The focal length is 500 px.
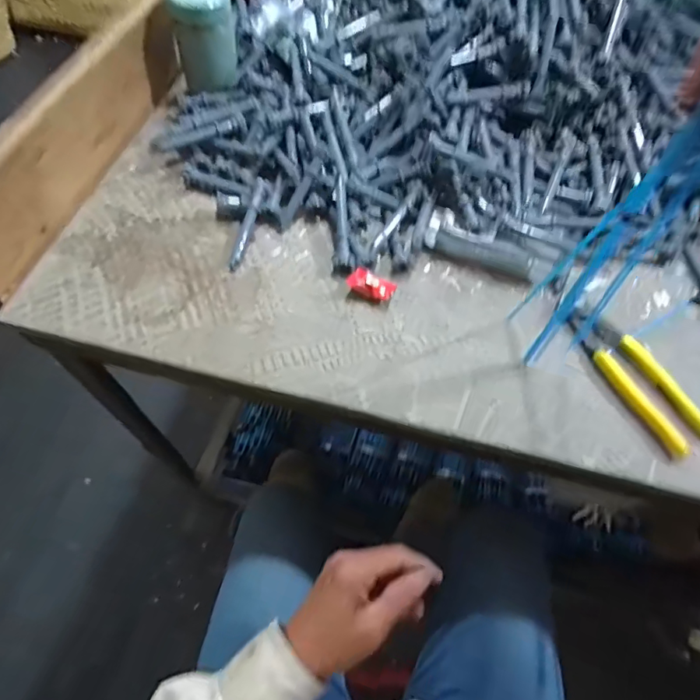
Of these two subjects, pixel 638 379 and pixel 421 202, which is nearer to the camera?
pixel 638 379

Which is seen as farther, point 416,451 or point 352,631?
point 416,451

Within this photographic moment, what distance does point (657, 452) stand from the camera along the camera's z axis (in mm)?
407

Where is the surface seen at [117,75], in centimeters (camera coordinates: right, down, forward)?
(-23.0, -27.2, 49.1)

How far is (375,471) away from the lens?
105.4 cm

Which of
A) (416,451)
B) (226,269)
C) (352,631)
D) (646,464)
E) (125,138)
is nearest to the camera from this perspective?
(352,631)

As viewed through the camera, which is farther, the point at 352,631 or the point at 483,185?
the point at 483,185

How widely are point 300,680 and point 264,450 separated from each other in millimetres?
677

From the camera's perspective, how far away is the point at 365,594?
0.35 m

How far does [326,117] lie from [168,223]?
7.75 inches

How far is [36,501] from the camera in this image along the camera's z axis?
1.06 metres

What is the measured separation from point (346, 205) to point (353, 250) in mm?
52

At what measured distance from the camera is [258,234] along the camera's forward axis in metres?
0.50

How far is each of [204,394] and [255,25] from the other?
0.89 metres

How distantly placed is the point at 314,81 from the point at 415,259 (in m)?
0.23

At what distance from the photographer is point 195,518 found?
106.7 centimetres

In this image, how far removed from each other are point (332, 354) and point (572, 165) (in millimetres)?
328

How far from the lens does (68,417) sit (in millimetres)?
1111

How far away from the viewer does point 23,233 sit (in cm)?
44.6

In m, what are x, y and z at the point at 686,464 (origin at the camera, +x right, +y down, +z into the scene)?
(0.275, 0.093, 0.401)

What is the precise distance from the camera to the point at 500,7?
530 millimetres

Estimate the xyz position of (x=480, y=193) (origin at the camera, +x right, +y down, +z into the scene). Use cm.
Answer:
(12.9, -15.5, 48.5)

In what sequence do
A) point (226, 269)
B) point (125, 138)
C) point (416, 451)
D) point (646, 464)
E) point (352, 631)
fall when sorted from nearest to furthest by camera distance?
point (352, 631) → point (646, 464) → point (226, 269) → point (125, 138) → point (416, 451)
